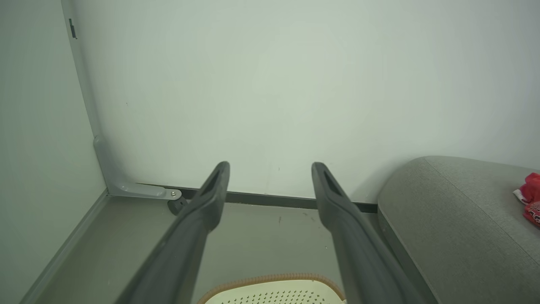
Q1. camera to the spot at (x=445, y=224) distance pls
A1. approximately 48.7 centimeters

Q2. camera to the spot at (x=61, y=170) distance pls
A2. approximately 43.1 centimeters

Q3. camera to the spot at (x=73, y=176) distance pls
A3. approximately 47.0 centimeters

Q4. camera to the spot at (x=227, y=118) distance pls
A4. approximately 57.7 centimeters

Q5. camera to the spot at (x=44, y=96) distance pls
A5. approximately 36.8 centimeters

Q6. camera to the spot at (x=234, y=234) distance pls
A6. approximately 65.0 centimeters

